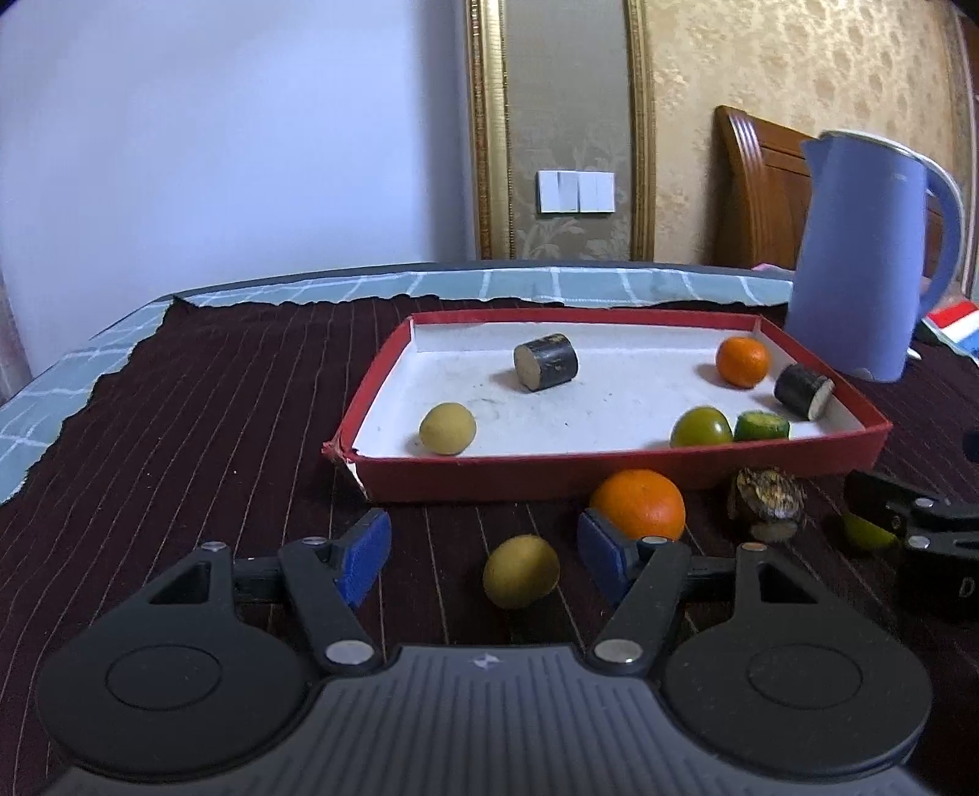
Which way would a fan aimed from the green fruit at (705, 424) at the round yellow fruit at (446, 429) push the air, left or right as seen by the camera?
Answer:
Left
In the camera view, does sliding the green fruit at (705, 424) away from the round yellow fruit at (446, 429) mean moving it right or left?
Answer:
Right
